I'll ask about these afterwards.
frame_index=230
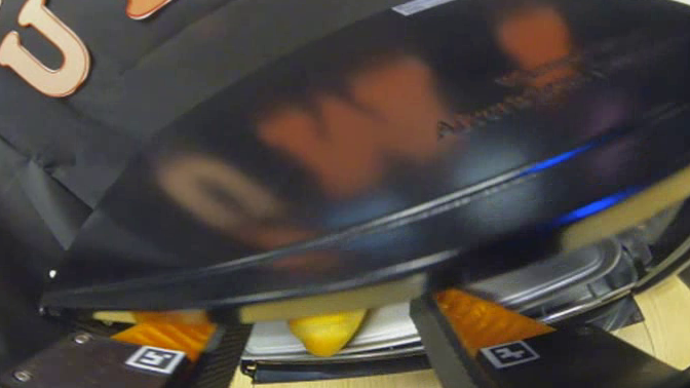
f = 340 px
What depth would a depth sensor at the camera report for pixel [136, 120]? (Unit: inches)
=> 28.2in
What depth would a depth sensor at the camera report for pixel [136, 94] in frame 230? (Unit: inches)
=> 25.9in
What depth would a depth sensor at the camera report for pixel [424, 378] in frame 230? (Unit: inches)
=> 8.0in
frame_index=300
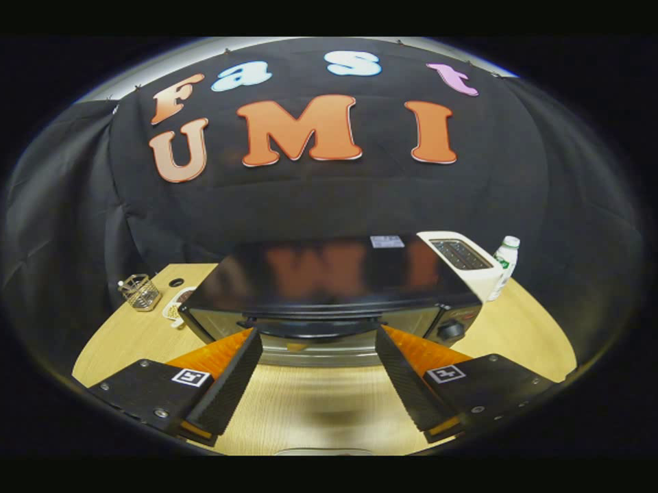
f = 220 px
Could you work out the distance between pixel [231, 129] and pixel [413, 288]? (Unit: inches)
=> 32.0in
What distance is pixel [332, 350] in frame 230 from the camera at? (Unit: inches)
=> 6.7in
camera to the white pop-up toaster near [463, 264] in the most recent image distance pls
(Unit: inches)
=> 15.2in
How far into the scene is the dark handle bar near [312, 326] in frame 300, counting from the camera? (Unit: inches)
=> 8.6in
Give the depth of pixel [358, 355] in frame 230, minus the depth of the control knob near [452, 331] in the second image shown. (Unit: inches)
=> -1.6in
